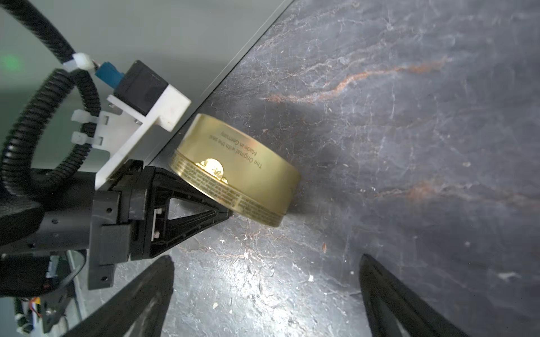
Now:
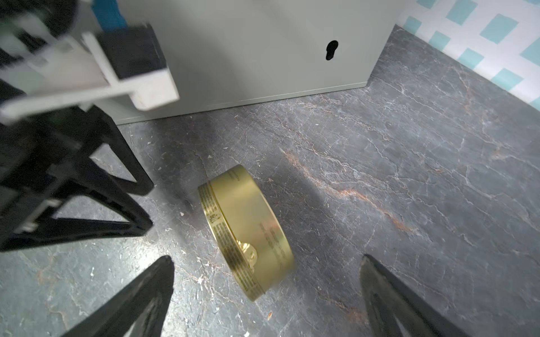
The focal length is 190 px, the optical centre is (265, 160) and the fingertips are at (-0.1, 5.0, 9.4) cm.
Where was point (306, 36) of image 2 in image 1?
out of view
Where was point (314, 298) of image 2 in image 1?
[362, 203]
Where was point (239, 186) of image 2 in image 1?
[199, 129]
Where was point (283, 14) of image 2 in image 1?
out of view
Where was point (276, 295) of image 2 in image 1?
[321, 225]
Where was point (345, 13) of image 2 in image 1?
out of view
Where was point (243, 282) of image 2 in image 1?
[250, 213]
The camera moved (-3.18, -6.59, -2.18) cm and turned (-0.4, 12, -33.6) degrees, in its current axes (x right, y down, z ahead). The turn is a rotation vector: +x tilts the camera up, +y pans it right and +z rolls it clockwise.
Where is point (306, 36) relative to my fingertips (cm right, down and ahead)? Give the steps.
In image 1: out of view, so can't triangulate
Depth by eye: about 22.0 cm
Right of the camera: about 4.9 cm
Down from the camera: about -13.6 cm
Offset = (right, down, depth) - fingertips = (4.9, -13.6, 22.0) - (-0.1, 5.0, 9.4) = (5.0, -18.6, 12.6) cm
If I closed now, would that point be between the fingertips? no
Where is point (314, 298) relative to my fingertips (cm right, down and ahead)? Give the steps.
In image 1: (362, 203)
Lens distortion: small, but non-square pixels can throw off triangulation
Depth by eye: about 18.4 cm
Right of the camera: about 4.8 cm
Down from the camera: about 12.6 cm
Offset = (right, down, depth) - fingertips = (4.8, 12.6, 18.4) - (-0.1, 5.0, 9.4) = (4.9, 7.6, 9.0) cm
If I closed now, would that point be between the fingertips? no
